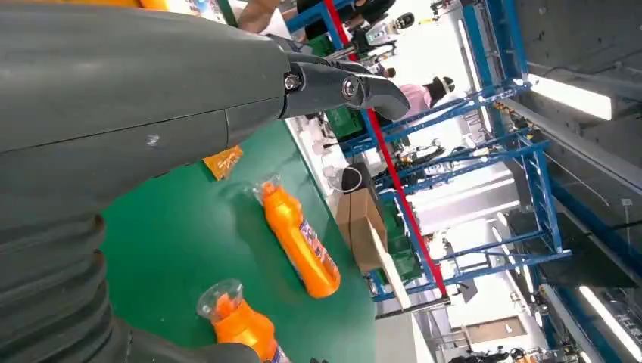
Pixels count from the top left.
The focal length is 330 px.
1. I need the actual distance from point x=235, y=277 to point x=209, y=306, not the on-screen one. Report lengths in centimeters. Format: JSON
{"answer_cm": 9.6}
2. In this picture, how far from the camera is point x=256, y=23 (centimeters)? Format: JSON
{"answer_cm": 85.8}
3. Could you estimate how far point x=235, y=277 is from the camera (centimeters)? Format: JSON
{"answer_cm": 50.0}
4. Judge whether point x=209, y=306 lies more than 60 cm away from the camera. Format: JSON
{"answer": false}
